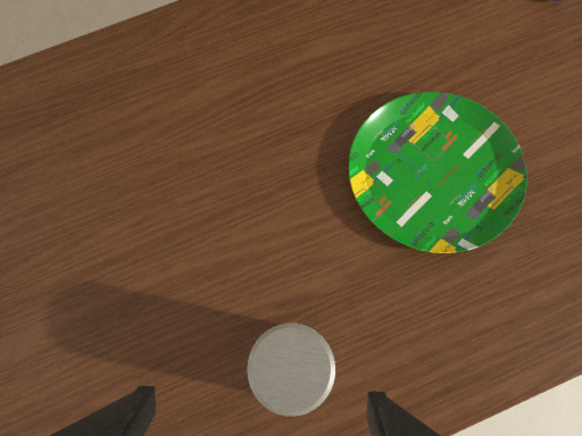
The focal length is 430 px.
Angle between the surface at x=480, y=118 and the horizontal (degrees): 33°
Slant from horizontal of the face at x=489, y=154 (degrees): 1°
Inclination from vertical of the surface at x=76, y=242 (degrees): 90°
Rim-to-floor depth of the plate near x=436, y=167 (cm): 1.4cm
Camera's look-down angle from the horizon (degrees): 73°
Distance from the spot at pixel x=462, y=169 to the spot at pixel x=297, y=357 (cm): 30.6cm
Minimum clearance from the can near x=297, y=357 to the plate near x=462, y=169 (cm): 13.5cm
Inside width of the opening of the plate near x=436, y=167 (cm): 20.2cm
